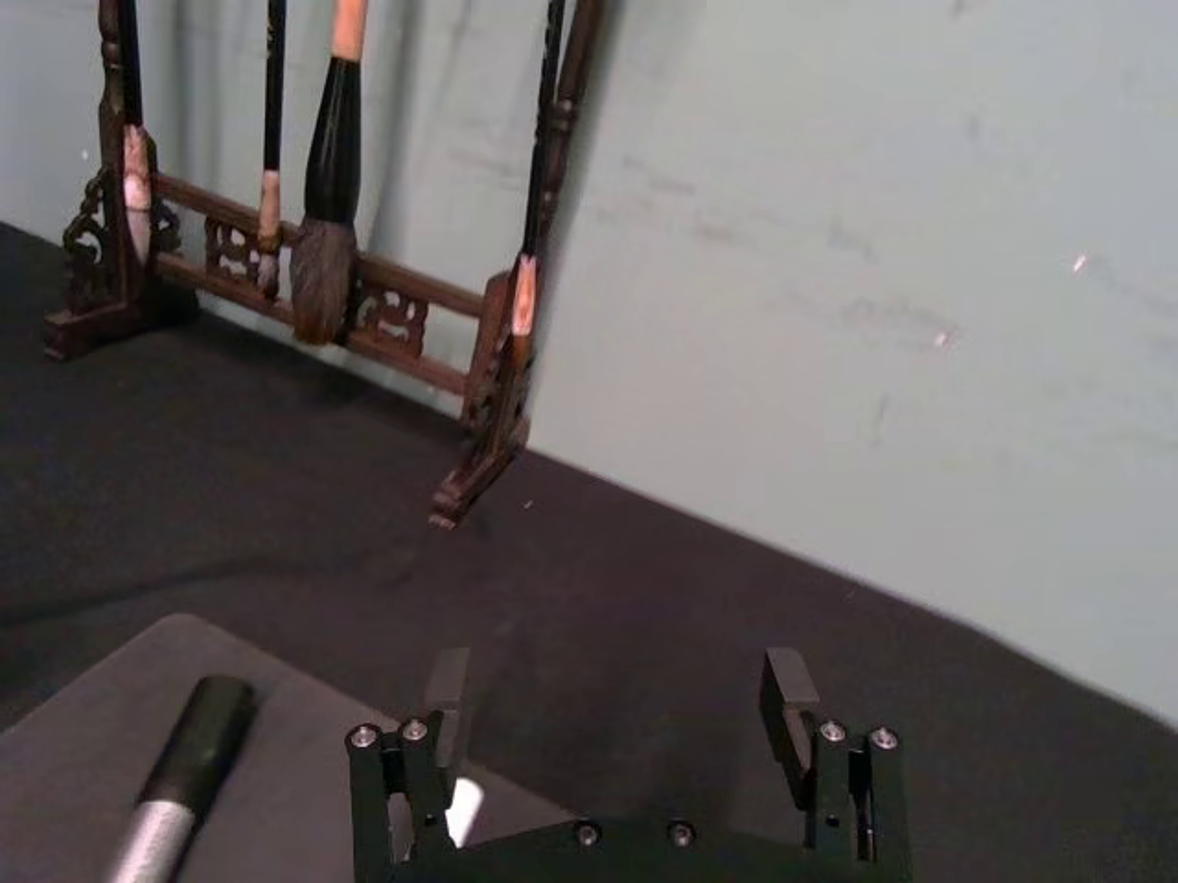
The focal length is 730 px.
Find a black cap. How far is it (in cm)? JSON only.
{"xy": [205, 745], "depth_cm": 22.8}
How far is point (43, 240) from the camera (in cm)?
53.2
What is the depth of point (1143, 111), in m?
0.286
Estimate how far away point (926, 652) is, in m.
0.374
